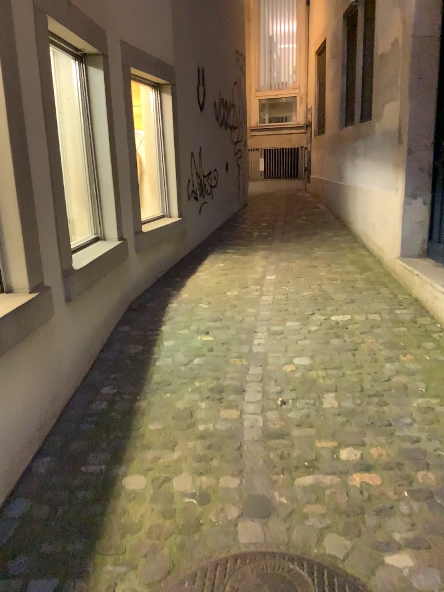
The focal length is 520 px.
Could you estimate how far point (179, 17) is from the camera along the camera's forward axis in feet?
16.2

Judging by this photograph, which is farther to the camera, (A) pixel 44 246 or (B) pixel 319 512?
(A) pixel 44 246

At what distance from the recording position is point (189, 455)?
212cm

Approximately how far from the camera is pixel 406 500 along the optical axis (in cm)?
182

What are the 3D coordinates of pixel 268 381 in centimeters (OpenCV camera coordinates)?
(24, 44, 268)

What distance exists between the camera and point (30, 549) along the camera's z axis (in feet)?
5.50

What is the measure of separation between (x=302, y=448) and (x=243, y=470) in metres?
0.27

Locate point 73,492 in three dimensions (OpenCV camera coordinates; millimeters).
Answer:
(-544, 722, 1926)

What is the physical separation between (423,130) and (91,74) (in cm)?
243

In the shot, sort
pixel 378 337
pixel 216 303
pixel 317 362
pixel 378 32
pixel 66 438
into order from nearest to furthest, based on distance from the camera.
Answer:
pixel 66 438
pixel 317 362
pixel 378 337
pixel 216 303
pixel 378 32

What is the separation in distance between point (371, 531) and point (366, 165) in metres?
3.79

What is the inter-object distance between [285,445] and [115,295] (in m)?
1.73

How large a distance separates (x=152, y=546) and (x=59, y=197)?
5.12ft

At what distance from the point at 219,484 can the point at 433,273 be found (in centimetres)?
242

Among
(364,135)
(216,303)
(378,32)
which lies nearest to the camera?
(216,303)

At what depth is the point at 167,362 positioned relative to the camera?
2.91 meters

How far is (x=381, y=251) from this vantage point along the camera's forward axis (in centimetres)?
453

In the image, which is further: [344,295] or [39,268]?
[344,295]

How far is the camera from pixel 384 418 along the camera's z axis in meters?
2.29

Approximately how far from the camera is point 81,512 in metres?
1.83

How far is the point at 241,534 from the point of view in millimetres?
1727

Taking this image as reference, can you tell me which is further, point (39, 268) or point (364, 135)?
point (364, 135)

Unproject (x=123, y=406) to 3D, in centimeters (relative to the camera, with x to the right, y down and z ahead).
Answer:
(-47, 53, 250)
